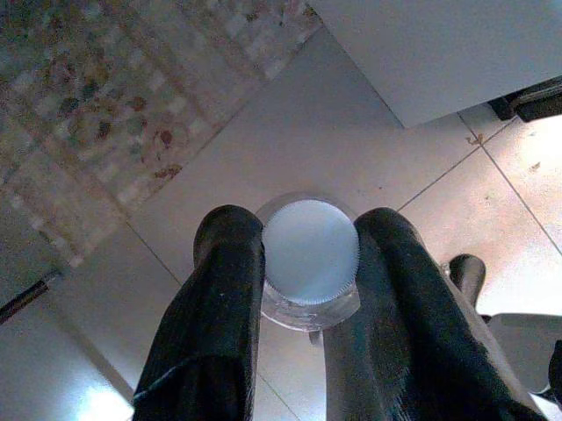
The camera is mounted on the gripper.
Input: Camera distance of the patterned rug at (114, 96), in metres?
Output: 0.610 metres
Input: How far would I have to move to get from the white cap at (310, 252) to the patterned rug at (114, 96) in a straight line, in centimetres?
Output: 63.0 centimetres
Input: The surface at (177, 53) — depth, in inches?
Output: 23.6 inches
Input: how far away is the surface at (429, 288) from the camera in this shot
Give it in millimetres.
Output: 64 millimetres
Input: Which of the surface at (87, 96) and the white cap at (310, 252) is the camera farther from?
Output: the surface at (87, 96)
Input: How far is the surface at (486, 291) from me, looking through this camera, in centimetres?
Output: 62.6 centimetres
